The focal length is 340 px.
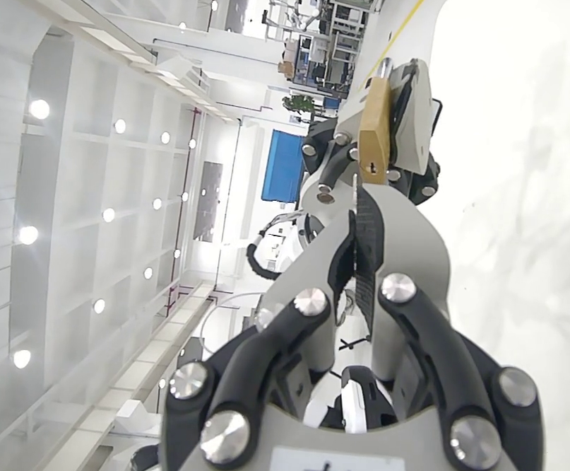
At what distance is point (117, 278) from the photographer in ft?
18.27

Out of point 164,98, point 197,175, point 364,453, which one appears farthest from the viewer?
point 197,175

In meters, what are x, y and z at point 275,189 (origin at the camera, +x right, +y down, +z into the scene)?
(-0.050, -0.325, 2.314)

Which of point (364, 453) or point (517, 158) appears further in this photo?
point (517, 158)

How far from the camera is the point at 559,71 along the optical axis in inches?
9.56

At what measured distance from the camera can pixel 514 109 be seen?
0.30m

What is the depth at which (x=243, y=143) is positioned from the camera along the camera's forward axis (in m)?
6.61

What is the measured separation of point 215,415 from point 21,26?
4444mm

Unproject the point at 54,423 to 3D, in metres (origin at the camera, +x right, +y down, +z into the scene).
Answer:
(-2.895, 2.356, 4.612)

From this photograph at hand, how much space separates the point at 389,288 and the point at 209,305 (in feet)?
22.62

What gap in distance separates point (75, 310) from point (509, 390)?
5.63 metres

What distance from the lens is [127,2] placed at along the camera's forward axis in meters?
4.37

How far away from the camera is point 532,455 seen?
0.06 metres

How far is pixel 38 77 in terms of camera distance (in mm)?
3615

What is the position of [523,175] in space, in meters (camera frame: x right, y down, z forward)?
(0.226, -0.057, 0.285)

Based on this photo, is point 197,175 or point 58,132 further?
point 197,175

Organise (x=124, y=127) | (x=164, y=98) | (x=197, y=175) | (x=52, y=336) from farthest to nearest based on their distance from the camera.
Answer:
(x=197, y=175) → (x=164, y=98) → (x=124, y=127) → (x=52, y=336)

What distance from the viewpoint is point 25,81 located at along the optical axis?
3.38 m

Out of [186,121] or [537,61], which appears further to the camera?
[186,121]

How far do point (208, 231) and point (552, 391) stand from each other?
6828 millimetres

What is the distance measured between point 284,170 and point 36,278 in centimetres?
348.4

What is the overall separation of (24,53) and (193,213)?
151.23 inches

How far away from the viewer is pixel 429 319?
76 millimetres
